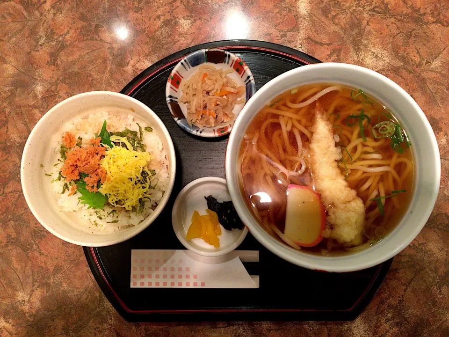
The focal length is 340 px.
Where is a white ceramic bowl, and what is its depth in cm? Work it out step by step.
Pixel: (407, 121)
Opposite edges: (272, 80), (416, 235)
Apparent span = √((416 − 272)² + (235 − 80)²) = 212 px
Actual span ≈ 17.3 cm
Distance from the camera = focal length × actual span ÷ apparent span = 340 × 17.3 ÷ 212 = 27.7 cm
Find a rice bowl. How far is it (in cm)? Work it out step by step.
Pixel: (86, 128)
Opposite edges: (50, 230), (141, 103)
Apparent span = √((141 − 50)² + (230 − 103)²) = 156 px
Actual span ≈ 15.9 cm
Distance from the camera = focal length × actual span ÷ apparent span = 340 × 15.9 ÷ 156 = 34.7 cm
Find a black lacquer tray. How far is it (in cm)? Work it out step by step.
Pixel: (271, 269)
Opposite edges: (165, 58), (254, 318)
Apparent span = √((254 − 165)² + (318 − 58)²) = 275 px
Actual span ≈ 28.7 cm
Distance from the camera = focal length × actual span ÷ apparent span = 340 × 28.7 ÷ 275 = 35.5 cm
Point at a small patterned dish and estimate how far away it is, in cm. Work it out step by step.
Pixel: (191, 69)
Opposite edges: (174, 119), (236, 55)
Apparent span = √((236 − 174)² + (119 − 55)²) = 89 px
Actual span ≈ 9.7 cm
Distance from the camera = focal length × actual span ÷ apparent span = 340 × 9.7 ÷ 89 = 37.1 cm
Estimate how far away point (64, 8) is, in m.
0.43
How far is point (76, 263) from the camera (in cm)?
38.9
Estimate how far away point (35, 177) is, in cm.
33.5
